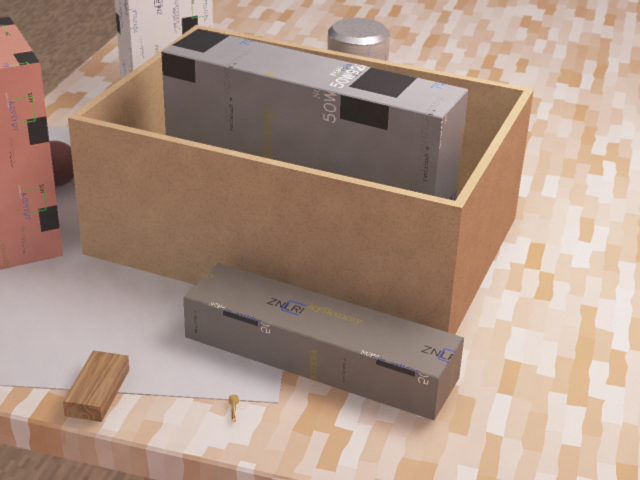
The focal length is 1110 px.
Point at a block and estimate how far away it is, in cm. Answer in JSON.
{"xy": [96, 386], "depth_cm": 72.4}
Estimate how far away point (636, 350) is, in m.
0.794
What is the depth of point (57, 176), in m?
0.943
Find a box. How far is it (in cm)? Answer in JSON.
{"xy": [325, 339], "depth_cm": 73.4}
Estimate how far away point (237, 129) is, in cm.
81.6
